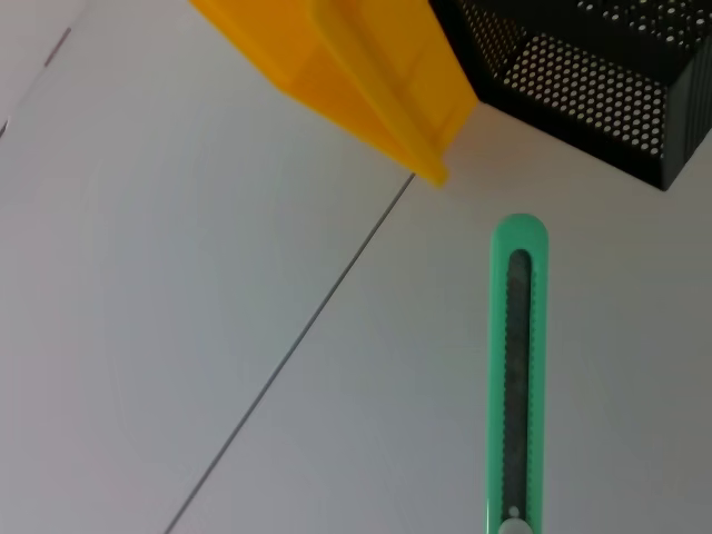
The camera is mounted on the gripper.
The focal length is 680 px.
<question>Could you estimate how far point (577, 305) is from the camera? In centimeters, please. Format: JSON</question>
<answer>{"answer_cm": 39.5}</answer>
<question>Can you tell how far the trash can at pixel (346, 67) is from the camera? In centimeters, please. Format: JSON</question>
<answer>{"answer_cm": 27.0}</answer>
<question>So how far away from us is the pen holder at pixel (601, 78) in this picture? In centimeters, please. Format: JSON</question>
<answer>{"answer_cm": 22.2}</answer>
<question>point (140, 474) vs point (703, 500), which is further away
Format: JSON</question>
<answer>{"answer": "point (140, 474)"}</answer>
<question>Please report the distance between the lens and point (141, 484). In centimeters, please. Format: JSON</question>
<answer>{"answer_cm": 49.6}</answer>
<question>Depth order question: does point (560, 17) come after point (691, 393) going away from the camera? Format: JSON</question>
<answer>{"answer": false}</answer>
